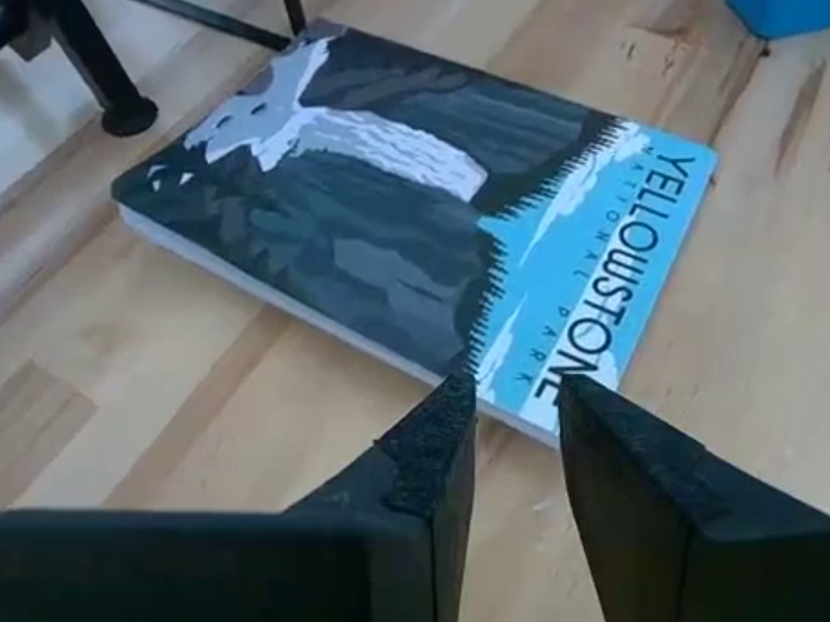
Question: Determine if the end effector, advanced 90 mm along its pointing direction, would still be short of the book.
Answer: yes

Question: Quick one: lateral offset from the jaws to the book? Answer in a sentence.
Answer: It comes to 17 mm left.

